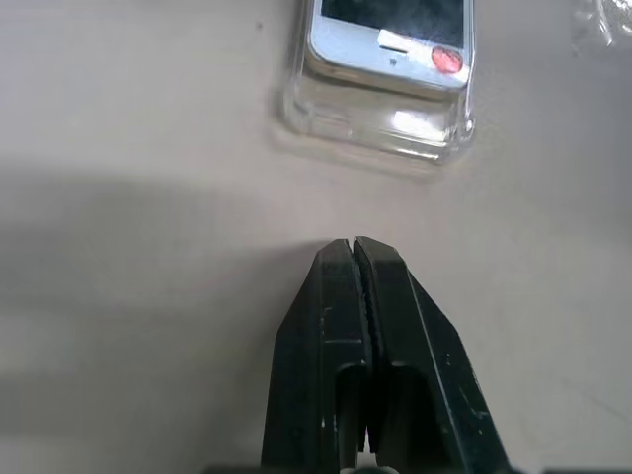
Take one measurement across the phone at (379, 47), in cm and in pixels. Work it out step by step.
Actual span ≈ 5.3 cm
Opposite edges: (307, 47), (474, 47)
Span in the image = 474 - 307 = 167 px
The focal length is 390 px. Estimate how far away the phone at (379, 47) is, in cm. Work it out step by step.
Distance from the camera = focal length × actual span / span in the image = 390 × 5.3 / 167 = 12.4 cm
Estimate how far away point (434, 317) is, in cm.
6.7
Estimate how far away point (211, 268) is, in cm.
10.1
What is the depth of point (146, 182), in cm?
10.5
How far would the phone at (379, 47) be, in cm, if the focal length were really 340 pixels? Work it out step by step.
Distance from the camera = focal length × actual span / span in the image = 340 × 5.3 / 167 = 10.8 cm
